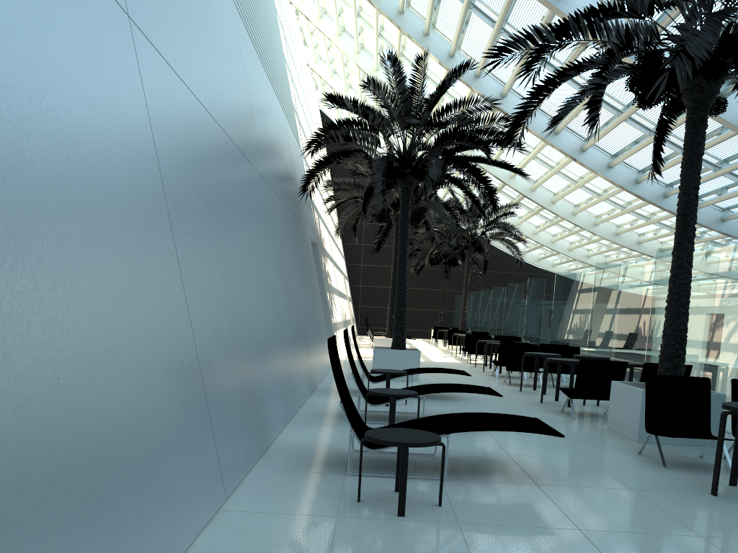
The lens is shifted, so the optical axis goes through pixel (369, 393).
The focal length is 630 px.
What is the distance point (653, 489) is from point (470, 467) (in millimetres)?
1566

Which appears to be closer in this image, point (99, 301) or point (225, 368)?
point (99, 301)

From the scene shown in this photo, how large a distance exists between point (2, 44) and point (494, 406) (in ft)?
27.9

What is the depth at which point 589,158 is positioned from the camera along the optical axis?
18.8 metres

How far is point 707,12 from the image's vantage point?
6595mm

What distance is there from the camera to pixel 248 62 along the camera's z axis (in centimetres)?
942

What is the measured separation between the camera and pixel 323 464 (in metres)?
5.67

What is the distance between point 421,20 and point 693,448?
52.8ft

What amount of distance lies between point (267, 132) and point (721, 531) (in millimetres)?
8903

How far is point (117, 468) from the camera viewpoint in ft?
9.29

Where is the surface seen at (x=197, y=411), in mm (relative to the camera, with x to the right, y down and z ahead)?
(-1131, 120, 4135)

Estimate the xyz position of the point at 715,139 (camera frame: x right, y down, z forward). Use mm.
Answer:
(7962, -5845, 14446)

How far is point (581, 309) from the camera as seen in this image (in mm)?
15140

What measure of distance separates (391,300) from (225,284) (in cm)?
1400

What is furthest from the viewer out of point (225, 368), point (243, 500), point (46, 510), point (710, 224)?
point (710, 224)

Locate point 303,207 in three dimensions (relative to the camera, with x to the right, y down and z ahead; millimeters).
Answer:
(-1541, -4341, 14685)

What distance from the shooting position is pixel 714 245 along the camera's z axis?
928cm

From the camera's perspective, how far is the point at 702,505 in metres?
5.01

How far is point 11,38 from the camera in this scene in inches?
99.4

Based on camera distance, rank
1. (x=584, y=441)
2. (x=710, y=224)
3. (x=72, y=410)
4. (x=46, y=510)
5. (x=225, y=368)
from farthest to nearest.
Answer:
(x=710, y=224), (x=584, y=441), (x=225, y=368), (x=72, y=410), (x=46, y=510)

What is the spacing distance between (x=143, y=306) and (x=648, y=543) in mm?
3421

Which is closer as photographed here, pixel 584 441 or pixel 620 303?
pixel 584 441

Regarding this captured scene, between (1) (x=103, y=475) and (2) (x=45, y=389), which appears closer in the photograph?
(2) (x=45, y=389)
